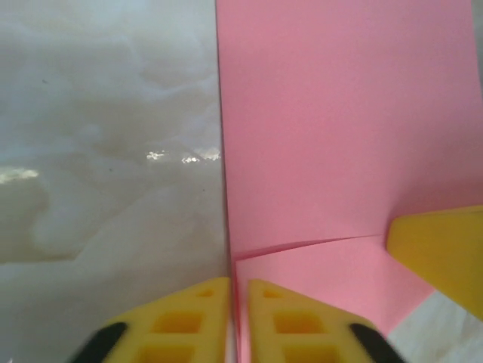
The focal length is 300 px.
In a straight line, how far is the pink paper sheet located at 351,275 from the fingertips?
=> 5.8 centimetres
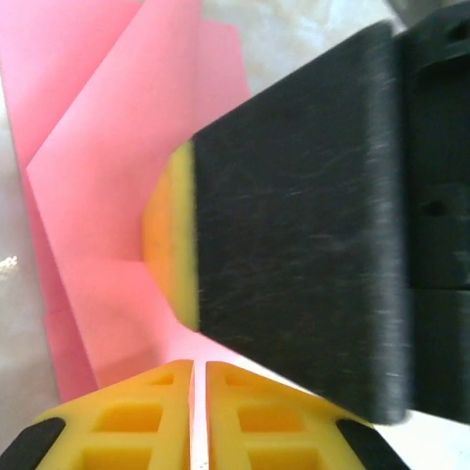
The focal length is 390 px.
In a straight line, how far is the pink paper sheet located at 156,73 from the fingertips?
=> 9.9 centimetres
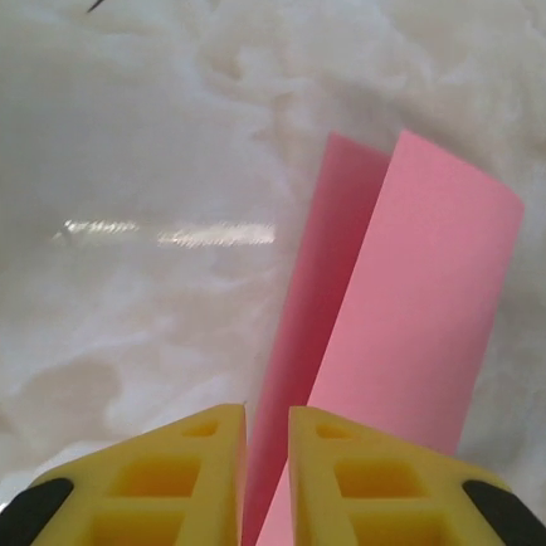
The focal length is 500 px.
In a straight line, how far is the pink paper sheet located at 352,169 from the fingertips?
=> 10.3 centimetres
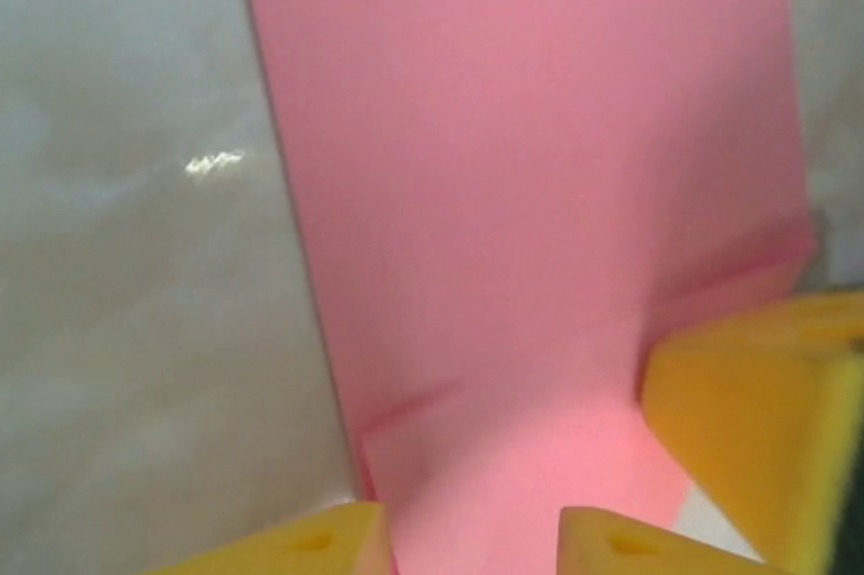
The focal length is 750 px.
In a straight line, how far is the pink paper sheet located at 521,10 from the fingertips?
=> 7.3 centimetres
